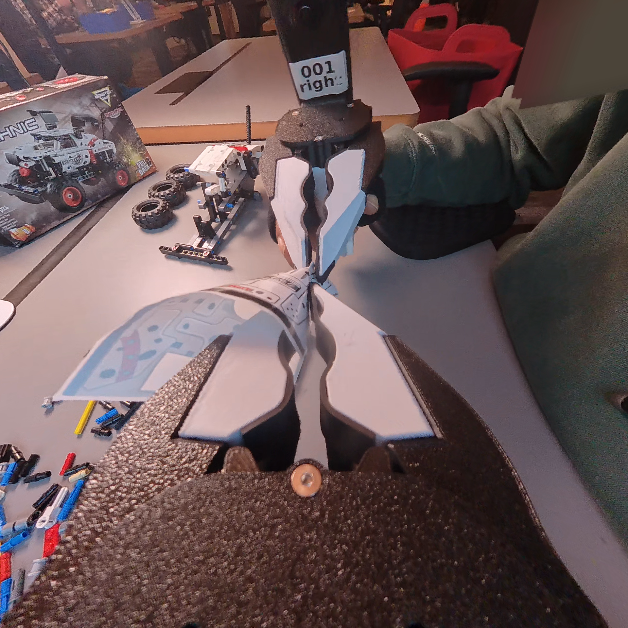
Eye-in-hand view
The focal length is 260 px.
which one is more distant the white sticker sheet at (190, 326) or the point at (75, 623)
That's the white sticker sheet at (190, 326).
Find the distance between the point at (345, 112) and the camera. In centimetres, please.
It's 20.0 centimetres away.
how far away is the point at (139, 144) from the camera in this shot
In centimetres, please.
I'd estimate 47.7 centimetres.
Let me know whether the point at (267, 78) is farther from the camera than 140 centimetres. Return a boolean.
False
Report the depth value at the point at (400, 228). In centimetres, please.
33.1 centimetres.
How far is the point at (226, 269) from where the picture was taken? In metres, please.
Maybe 0.336 metres.
